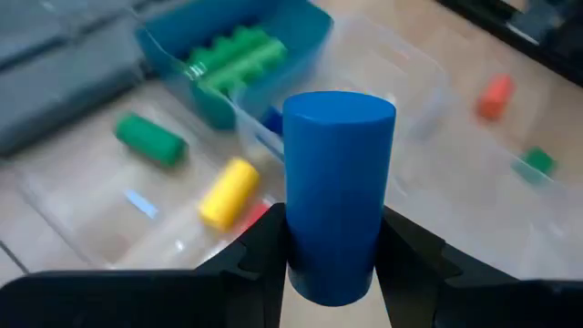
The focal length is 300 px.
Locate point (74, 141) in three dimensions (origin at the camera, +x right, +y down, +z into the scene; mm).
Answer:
(-221, -26, 294)

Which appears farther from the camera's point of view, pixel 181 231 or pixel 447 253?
pixel 181 231

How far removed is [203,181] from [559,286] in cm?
28.7

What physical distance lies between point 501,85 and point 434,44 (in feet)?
0.396

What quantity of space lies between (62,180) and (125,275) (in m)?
0.310

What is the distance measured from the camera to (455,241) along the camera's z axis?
0.305 meters

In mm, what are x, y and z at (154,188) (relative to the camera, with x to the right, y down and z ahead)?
(-135, 20, 284)

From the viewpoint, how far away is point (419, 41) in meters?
0.456

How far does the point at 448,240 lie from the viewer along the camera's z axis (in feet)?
1.000

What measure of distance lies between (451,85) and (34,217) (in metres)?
0.509

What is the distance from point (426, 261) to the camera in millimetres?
64

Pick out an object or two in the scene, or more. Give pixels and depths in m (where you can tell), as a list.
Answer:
- blue cylinder block (339,183): 0.074 m
- green cylinder (150,139): 0.275 m
- clear tub (83,219)

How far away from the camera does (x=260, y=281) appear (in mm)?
60

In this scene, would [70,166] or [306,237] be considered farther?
[70,166]

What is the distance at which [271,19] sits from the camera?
40.0 centimetres

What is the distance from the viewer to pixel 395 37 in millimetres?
452

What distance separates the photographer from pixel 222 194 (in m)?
0.259

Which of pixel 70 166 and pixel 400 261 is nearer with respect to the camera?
pixel 400 261
